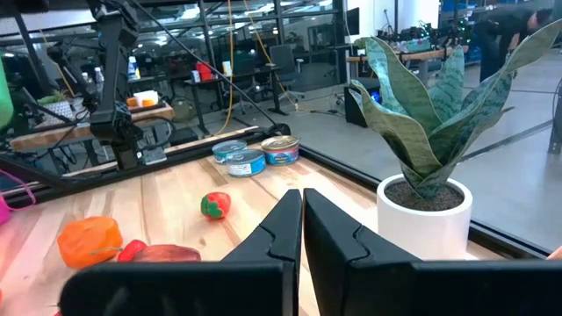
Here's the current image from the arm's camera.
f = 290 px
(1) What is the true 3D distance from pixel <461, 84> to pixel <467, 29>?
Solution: 403.7 cm.
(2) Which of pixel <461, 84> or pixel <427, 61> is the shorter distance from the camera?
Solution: Pixel <461, 84>.
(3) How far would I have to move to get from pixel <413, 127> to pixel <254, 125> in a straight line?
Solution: 429.8 cm.
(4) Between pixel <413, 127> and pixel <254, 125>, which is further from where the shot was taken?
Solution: Pixel <254, 125>.
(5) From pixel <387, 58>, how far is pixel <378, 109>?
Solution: 6.3 cm.
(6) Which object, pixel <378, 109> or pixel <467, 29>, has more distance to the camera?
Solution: Pixel <467, 29>.
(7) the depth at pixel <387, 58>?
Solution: 25.1 cm.
